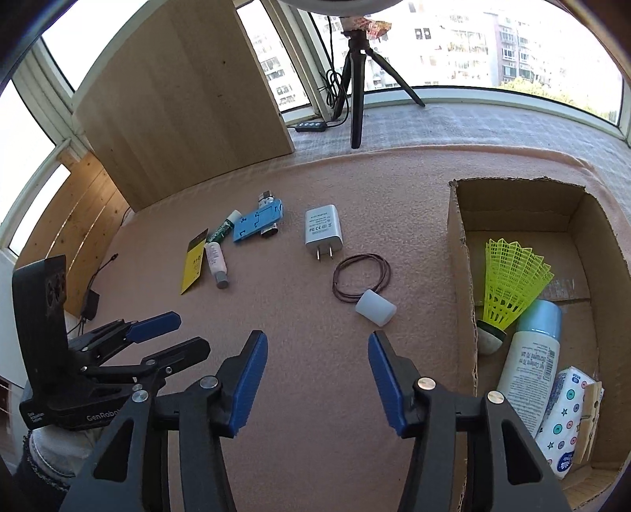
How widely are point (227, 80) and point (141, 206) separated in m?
0.462

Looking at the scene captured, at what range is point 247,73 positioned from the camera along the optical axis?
27.8cm

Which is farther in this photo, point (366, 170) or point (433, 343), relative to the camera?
point (366, 170)

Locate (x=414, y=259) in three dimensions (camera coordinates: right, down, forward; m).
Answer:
(0.092, -0.013, 0.216)

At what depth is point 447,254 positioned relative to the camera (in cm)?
20.6

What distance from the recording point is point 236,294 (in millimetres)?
269

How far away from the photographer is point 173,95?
306 mm

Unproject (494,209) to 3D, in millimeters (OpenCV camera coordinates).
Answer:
(163, -59, 175)

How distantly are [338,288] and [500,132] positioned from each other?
37.8 cm

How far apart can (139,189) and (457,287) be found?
72.4cm

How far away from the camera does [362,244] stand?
0.244 meters

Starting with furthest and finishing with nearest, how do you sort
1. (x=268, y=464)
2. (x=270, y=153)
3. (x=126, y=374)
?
(x=270, y=153)
(x=268, y=464)
(x=126, y=374)

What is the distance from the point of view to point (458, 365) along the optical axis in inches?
6.19

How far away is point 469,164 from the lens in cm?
24.8

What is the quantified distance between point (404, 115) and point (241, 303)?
0.412 metres

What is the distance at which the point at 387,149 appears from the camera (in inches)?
12.02

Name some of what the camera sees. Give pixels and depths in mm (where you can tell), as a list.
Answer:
- cardboard box (462,252): 143 mm
- white charger (322,231): 240 mm
- yellow shuttlecock (509,288): 131 mm
- blue cap (540,319)
- blue folding stand (258,221): 296 mm
- tissue pack (564,422)

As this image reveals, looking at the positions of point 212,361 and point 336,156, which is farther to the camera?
point 336,156
